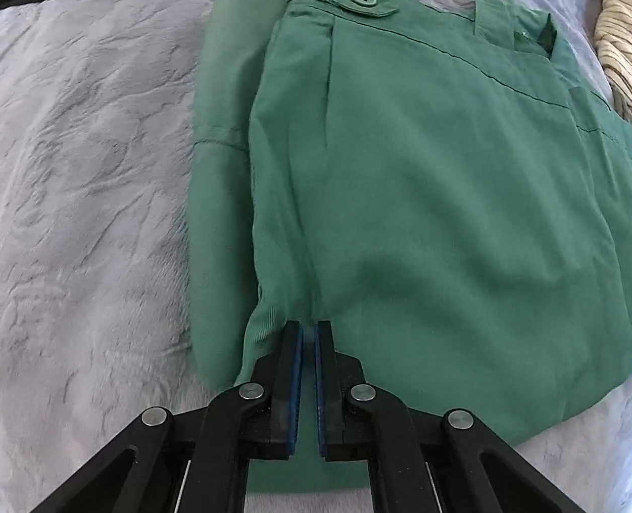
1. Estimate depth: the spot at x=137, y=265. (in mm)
144 mm
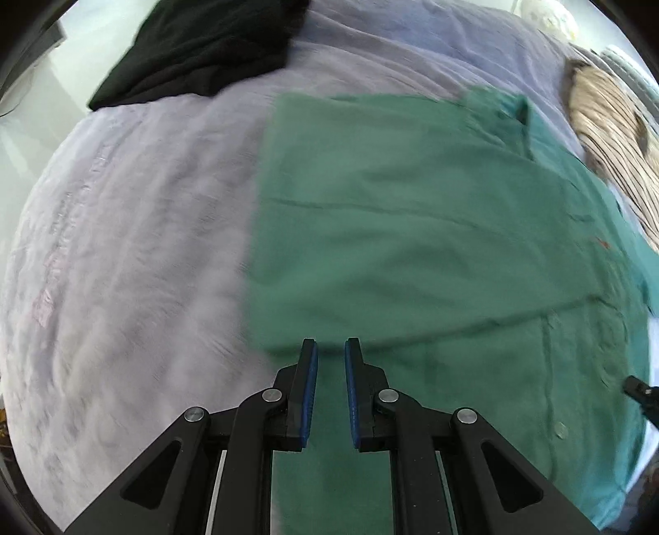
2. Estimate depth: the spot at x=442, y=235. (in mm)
162 mm
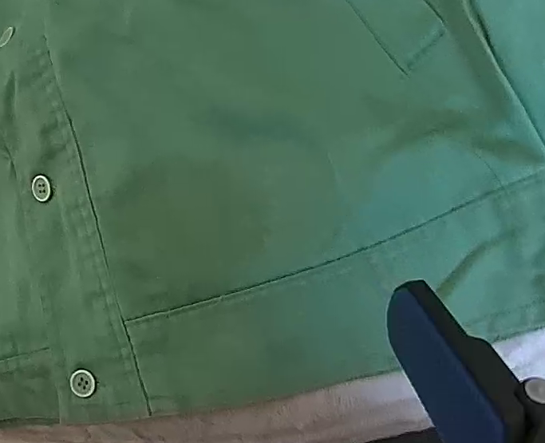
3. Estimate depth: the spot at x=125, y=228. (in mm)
226 mm
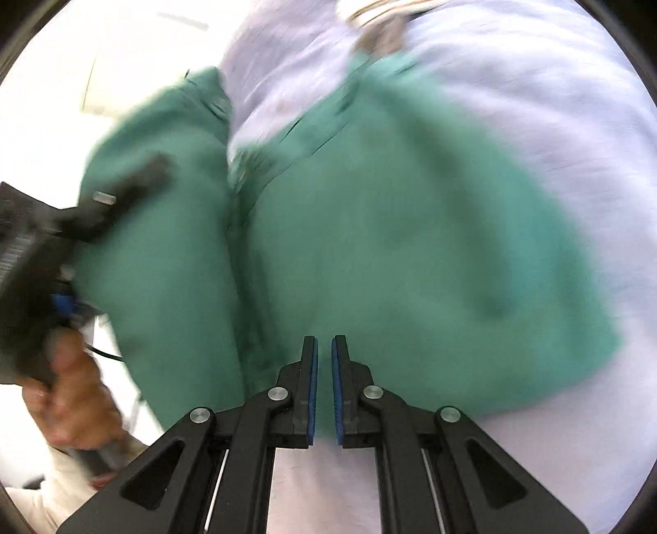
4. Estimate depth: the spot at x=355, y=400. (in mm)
80 mm
